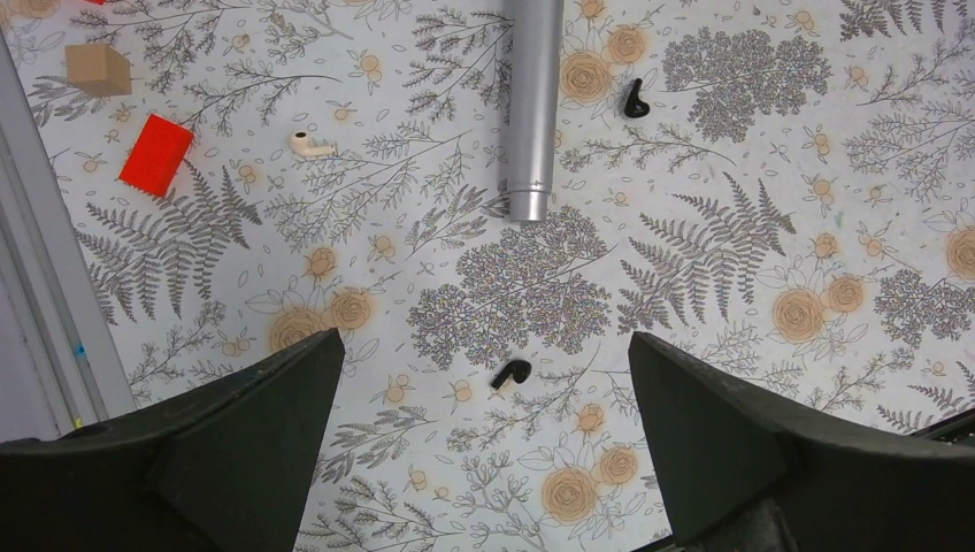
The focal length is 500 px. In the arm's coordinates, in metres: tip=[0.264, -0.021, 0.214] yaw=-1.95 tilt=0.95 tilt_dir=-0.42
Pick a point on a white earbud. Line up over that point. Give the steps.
White earbud: pixel (302, 144)
Where the gripper would land: (472, 330)
Offset right in the image ≈ -0.118 m
Offset up in the image ≈ 0.129 m
Image right, in the arm's axes = (cos(yaw), sin(yaw)) = (cos(-1.95), sin(-1.95)) = (-0.370, -0.929)
Image up, in the arm's axes = (-sin(yaw), cos(yaw)) = (0.929, -0.370)
Move = offset right × image right + offset up × image up = -0.118 × (-0.370, -0.929) + 0.129 × (0.929, -0.370) = (0.164, 0.062) m
New position = tip + move = (0.264, -0.021) + (0.164, 0.062) = (0.428, 0.041) m
Distance to move = √(0.164² + 0.062²) = 0.175 m
Lined up before moving (within 0.02 m)? 0.175 ≥ 0.02, so no
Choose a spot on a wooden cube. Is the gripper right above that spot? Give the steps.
Wooden cube: pixel (96, 63)
Where the gripper would land: (472, 330)
Offset right in the image ≈ -0.249 m
Offset up in the image ≈ 0.175 m
Image right, in the arm's axes = (cos(yaw), sin(yaw)) = (cos(-1.95), sin(-1.95)) = (-0.370, -0.929)
Image up, in the arm's axes = (-sin(yaw), cos(yaw)) = (0.929, -0.370)
Move = offset right × image right + offset up × image up = -0.249 × (-0.370, -0.929) + 0.175 × (0.929, -0.370) = (0.255, 0.167) m
New position = tip + move = (0.264, -0.021) + (0.255, 0.167) = (0.519, 0.146) m
Distance to move = √(0.255² + 0.167²) = 0.305 m
Lined up (within 0.02 m)? 0.305 ≥ 0.02, so no
